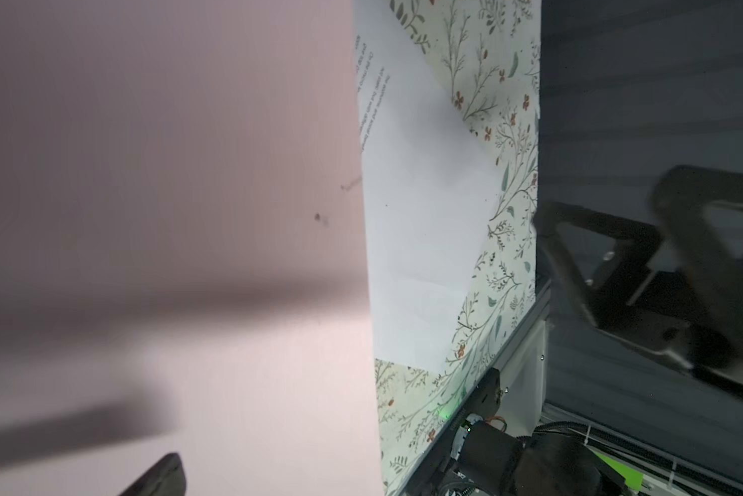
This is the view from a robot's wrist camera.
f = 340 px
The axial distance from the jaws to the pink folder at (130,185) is 1.9 centimetres.
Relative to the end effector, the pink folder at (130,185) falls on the left.
